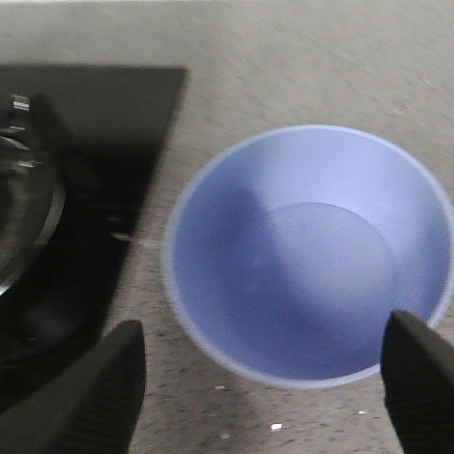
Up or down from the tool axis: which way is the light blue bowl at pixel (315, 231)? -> Down.
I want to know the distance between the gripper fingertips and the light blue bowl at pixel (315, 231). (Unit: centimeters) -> Around 20.1 centimeters.
